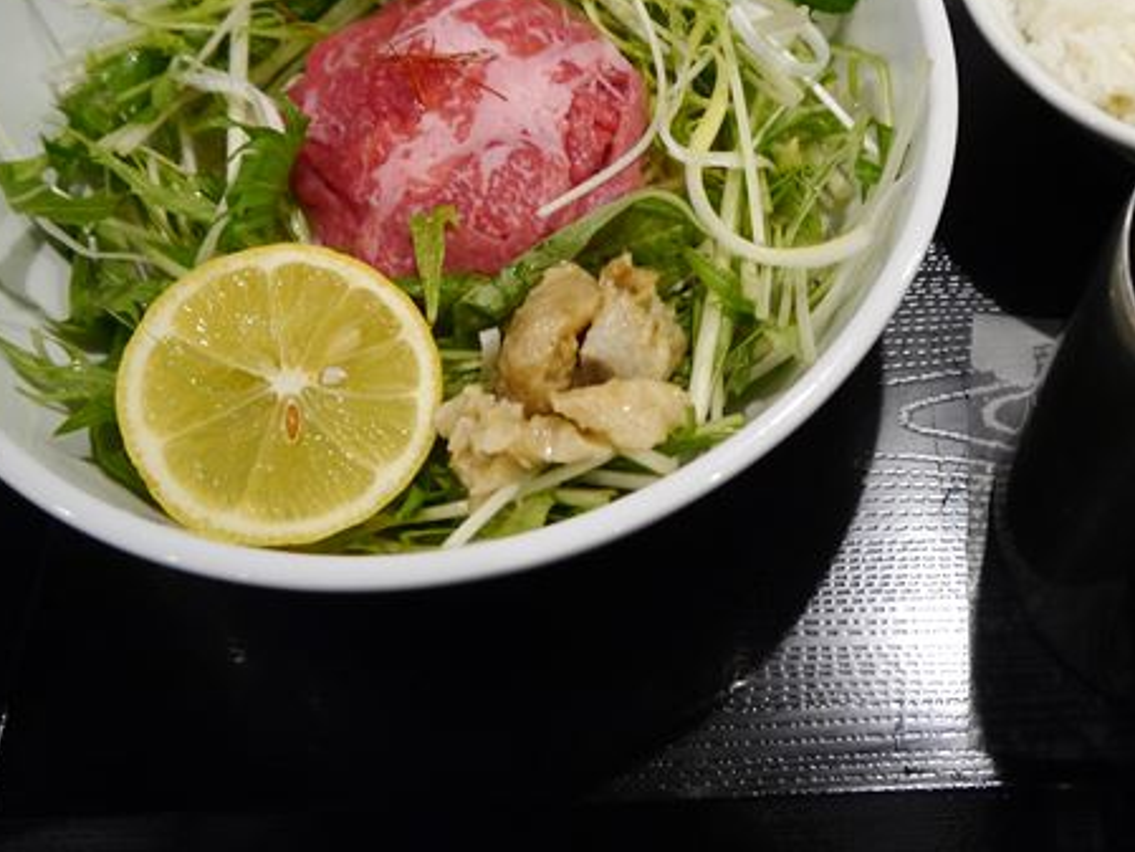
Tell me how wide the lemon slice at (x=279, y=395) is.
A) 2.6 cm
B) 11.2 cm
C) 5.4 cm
C
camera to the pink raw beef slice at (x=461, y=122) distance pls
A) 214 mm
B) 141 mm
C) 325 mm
C
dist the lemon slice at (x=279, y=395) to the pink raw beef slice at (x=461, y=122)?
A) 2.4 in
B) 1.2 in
A
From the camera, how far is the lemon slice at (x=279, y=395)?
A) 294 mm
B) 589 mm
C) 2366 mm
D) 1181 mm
A
